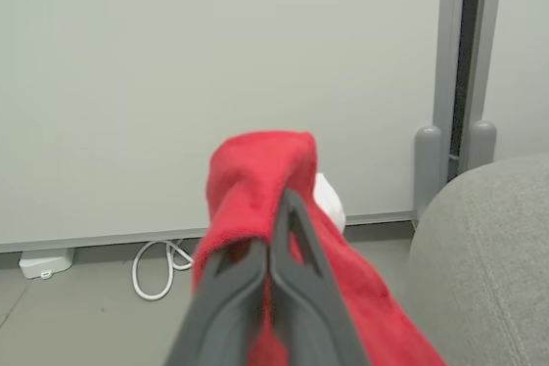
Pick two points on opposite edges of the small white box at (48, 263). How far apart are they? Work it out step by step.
Real span ≈ 9.9 cm
Endpoints: (20, 266), (72, 262)
Span in the image = √((72 - 20)² + (266 - 262)²) = 52 px
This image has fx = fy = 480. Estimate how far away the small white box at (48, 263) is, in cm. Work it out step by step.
Distance from the camera = focal length × real span / span in the image = 480 × 9.9 / 52 = 91.4 cm
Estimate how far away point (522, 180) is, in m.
0.42
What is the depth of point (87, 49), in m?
0.68
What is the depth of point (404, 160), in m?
0.76
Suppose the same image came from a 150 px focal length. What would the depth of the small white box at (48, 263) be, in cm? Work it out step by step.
Distance from the camera = focal length × real span / span in the image = 150 × 9.9 / 52 = 28.6 cm
